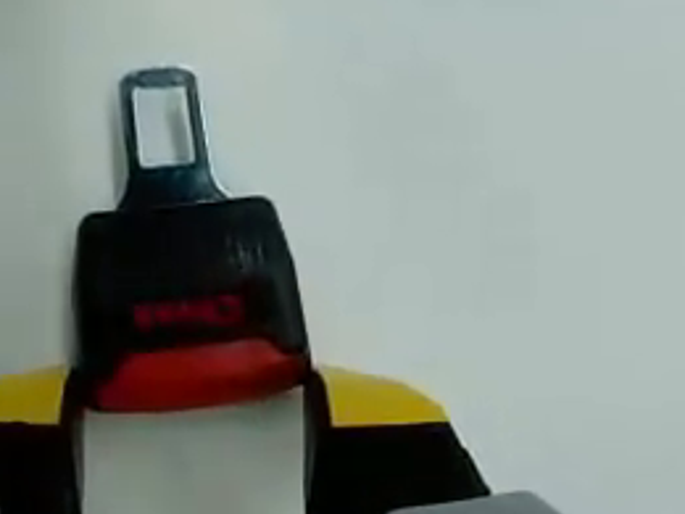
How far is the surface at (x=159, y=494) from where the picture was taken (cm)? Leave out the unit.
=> 12.6
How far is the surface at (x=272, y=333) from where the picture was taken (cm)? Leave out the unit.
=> 12.1
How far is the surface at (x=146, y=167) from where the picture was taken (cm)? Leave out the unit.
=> 13.8
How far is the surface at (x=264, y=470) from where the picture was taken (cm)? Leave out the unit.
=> 13.5
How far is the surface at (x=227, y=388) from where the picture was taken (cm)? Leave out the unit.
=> 11.7
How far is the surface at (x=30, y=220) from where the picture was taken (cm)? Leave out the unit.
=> 13.1
